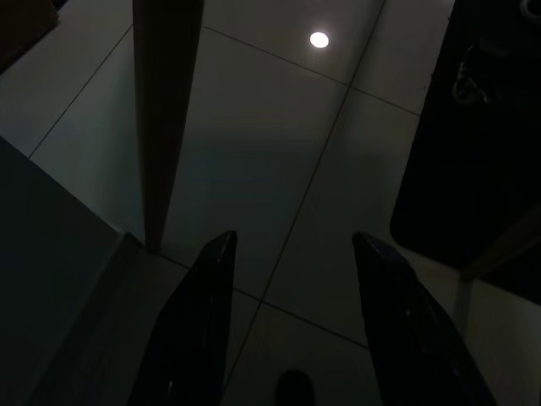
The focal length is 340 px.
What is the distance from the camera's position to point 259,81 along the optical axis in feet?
2.976

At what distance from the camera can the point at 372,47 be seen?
98.1 centimetres

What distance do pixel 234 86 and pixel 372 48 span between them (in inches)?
16.72

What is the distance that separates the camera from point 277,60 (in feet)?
3.066

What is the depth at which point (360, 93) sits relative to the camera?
926 millimetres

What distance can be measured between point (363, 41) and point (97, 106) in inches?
29.83

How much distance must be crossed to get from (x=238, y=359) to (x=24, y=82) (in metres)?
0.851

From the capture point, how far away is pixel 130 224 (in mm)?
748

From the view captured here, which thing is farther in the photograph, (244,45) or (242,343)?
(244,45)

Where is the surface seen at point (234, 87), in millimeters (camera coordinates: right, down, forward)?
(-96, -309, 896)

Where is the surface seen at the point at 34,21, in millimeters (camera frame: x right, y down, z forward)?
(-613, -474, 869)

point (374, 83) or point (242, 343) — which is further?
point (374, 83)

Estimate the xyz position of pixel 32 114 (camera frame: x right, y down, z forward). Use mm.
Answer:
(-586, -221, 825)

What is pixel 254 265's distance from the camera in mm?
745

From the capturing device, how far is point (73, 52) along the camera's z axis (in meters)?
0.887

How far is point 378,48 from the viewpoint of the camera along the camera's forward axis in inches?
38.72

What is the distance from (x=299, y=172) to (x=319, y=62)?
34.8 centimetres

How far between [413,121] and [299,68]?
0.343 metres

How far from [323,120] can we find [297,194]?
226 mm

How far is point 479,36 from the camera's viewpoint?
3.352 ft
